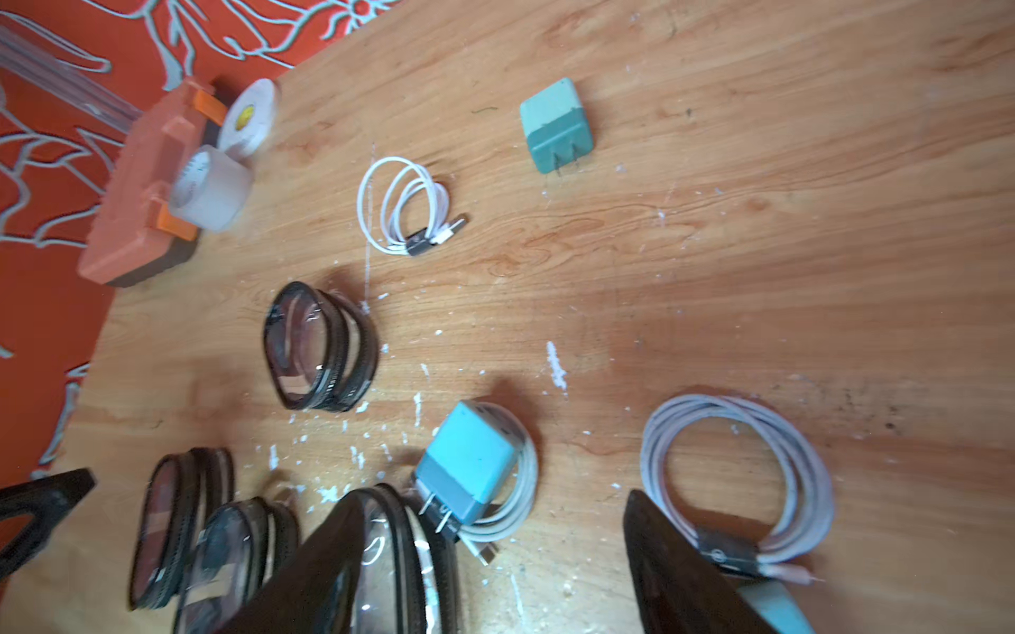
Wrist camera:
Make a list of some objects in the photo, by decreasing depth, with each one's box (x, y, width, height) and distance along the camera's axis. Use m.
- white tape roll: [217, 79, 60, 82]; 0.503 m
- orange toolbox: [78, 78, 149, 209]; 0.443 m
- white tape roll: [169, 145, 84, 87]; 0.429 m
- coiled white cable: [357, 156, 97, 99]; 0.279 m
- teal charger: [520, 78, 74, 96]; 0.231 m
- coiled white cable: [458, 402, 80, 154]; 0.193 m
- teal charger: [416, 400, 106, 125]; 0.186 m
- coiled white cable: [640, 395, 195, 188]; 0.142 m
- teal charger: [737, 580, 78, 54]; 0.129 m

